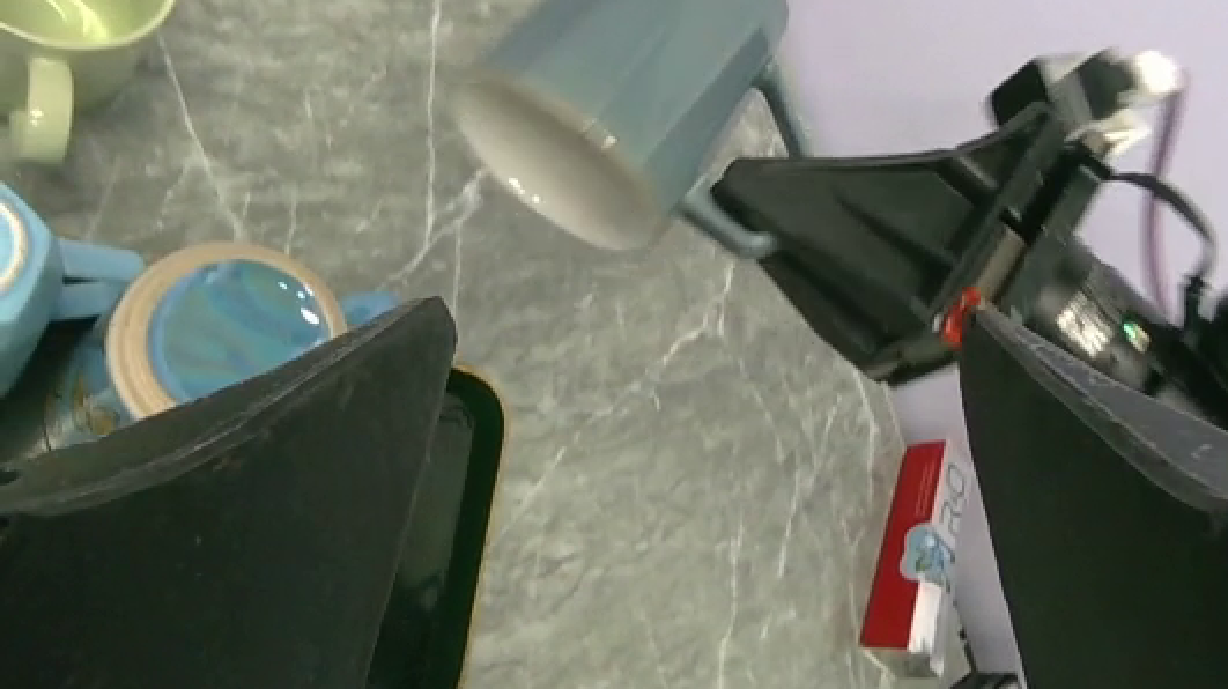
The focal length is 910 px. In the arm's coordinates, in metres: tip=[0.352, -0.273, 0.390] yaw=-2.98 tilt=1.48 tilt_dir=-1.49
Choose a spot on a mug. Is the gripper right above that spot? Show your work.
Mug: pixel (637, 86)
Where the gripper would land: (103, 595)
Gap right in the image ≈ 0.033 m
Gap up in the image ≈ 0.115 m
Image right, in the arm's axes = (cos(yaw), sin(yaw)) = (cos(-2.98), sin(-2.98)) = (-0.987, -0.161)
Image up, in the arm's axes = (-sin(yaw), cos(yaw)) = (0.161, -0.987)
Move = gap right * image right + gap up * image up = 0.033 * (-0.987, -0.161) + 0.115 * (0.161, -0.987) = (-0.014, -0.119) m
New position = tip + move = (0.352, -0.273) + (-0.014, -0.119) = (0.338, -0.392) m
Distance to move = sqrt((-0.014)^2 + (-0.119)^2) = 0.120 m
Lined up (within 0.02 m)? 0.120 >= 0.02, so no
